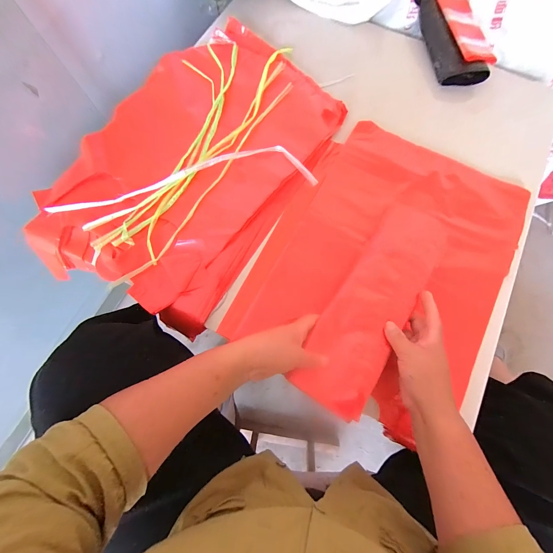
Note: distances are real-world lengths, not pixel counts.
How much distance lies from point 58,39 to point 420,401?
76.7cm

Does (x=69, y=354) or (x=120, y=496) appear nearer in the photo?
(x=120, y=496)

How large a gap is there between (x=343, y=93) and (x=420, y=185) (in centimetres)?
28.1

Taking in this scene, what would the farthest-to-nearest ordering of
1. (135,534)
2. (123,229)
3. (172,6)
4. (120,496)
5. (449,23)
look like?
(172,6) → (449,23) → (123,229) → (135,534) → (120,496)

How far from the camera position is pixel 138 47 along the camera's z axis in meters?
0.575

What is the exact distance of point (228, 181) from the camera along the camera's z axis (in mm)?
461

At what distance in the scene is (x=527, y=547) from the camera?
246 millimetres

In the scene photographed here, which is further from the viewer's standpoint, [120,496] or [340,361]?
[340,361]

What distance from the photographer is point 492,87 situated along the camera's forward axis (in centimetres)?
56.6

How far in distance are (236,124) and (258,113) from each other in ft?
0.154

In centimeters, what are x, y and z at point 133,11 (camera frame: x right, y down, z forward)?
(-29.5, -54.7, 53.9)

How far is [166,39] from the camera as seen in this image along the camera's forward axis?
620 mm

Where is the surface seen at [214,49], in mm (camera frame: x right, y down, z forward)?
(-124, -456, 525)

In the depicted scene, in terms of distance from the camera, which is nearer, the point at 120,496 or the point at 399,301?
the point at 120,496

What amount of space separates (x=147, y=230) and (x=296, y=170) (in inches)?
11.06

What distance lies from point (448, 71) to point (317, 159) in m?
0.338

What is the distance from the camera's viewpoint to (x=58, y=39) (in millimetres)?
423

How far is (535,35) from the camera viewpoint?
0.561 meters

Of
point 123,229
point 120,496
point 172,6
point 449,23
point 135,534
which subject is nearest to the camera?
point 120,496

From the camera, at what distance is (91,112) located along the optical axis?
50.9cm

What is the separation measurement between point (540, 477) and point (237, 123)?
0.756 m

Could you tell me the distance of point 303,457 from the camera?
0.749 meters

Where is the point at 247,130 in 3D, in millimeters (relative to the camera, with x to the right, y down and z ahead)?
(-55, -275, 492)
